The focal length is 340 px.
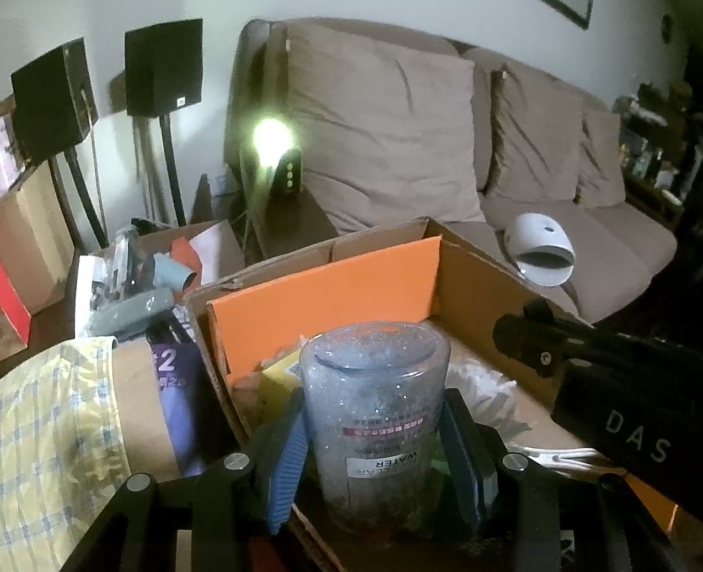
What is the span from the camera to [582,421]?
0.065 metres

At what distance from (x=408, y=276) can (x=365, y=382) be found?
241 millimetres

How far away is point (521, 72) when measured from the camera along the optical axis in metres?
0.855

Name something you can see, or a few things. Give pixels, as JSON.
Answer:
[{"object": "upside-down clear plastic water bottle", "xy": [375, 413]}]

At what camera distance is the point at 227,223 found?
2.177ft

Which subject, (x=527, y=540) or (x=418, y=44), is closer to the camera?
(x=527, y=540)

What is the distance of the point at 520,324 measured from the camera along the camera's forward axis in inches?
5.17

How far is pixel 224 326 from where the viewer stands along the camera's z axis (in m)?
0.228

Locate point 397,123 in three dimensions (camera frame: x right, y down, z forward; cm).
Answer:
(10.1, -37.9, 72.5)

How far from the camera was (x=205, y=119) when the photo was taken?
821 millimetres

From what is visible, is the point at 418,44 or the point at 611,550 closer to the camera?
the point at 611,550

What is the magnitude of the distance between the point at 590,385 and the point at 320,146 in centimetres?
69.1

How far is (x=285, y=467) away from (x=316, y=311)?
0.643 feet

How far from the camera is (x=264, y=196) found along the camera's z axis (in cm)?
49.6

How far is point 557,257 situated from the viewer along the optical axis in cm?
70.5

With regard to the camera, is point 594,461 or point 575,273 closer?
point 594,461

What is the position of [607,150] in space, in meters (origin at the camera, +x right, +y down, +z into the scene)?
(1.156, -0.656, 1.148)

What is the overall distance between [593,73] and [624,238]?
44.20 inches
